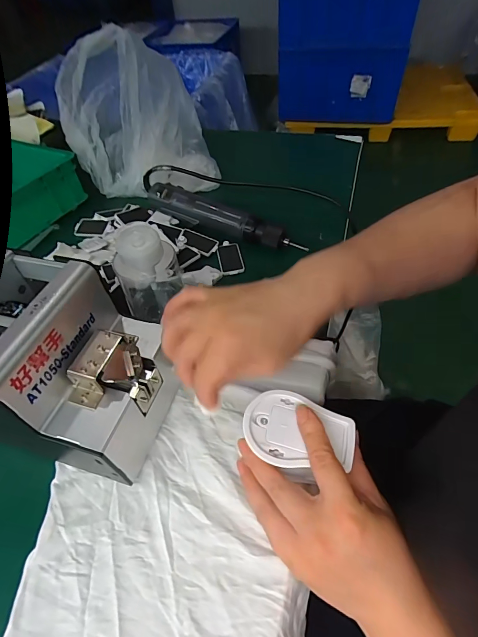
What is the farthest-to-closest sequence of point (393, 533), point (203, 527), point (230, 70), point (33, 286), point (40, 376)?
1. point (230, 70)
2. point (33, 286)
3. point (203, 527)
4. point (40, 376)
5. point (393, 533)

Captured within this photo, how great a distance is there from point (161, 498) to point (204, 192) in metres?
0.487

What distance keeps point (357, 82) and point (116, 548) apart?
2.196 m

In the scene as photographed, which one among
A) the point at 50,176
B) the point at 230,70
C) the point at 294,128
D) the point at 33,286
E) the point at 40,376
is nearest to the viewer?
the point at 40,376

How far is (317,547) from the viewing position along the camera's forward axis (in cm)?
24.0

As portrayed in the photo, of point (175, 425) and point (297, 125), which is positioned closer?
point (175, 425)

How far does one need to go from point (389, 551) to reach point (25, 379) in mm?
269

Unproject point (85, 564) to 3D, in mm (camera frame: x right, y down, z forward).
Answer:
(-122, 195, 279)

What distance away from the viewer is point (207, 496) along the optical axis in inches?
11.96

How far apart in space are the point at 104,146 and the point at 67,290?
403mm

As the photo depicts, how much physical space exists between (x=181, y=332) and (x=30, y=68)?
4.585 feet

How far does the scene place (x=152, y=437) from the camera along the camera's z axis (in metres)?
0.342

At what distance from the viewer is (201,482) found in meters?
0.312

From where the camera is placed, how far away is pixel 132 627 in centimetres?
25.1

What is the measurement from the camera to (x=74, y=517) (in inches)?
11.81

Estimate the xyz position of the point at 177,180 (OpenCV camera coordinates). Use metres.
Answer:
(-0.103, -0.232, 0.593)

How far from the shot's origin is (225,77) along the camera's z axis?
1.002 meters

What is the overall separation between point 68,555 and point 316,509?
0.666 feet

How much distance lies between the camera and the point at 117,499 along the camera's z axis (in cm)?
30.7

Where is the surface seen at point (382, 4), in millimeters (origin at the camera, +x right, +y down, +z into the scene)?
(702, -1541, 1725)

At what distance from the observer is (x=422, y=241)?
0.294m

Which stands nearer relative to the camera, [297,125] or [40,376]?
[40,376]
